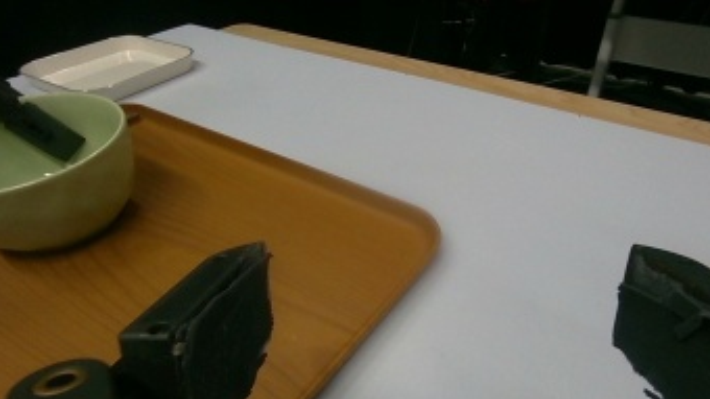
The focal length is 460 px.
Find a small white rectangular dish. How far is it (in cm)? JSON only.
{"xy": [117, 65], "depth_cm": 55.9}
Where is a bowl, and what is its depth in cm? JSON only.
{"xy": [38, 201], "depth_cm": 25.6}
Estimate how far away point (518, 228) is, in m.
0.311
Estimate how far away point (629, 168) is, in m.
0.366
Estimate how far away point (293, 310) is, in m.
0.254
